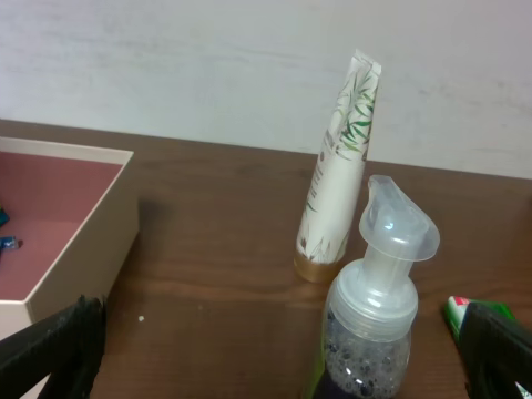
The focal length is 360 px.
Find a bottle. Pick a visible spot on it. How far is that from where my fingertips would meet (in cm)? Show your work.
Where the fingertips would meet: at (280, 330), depth ~ 9.5 cm
Bottle: at (371, 298), depth ~ 16.6 cm
Ahead = object depth - fingertip depth = 16.6 - 9.5 = 7.1 cm
Right of the fingertips ~ 4.2 cm
Down from the fingertips ~ 1.2 cm
Straight-line distance = sqrt(ahead**2 + right**2 + down**2) = sqrt(7.1**2 + 4.2**2 + 1.2**2) = 8.3 cm
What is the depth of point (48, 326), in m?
0.075
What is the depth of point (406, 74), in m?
0.564
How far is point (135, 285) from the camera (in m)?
0.319
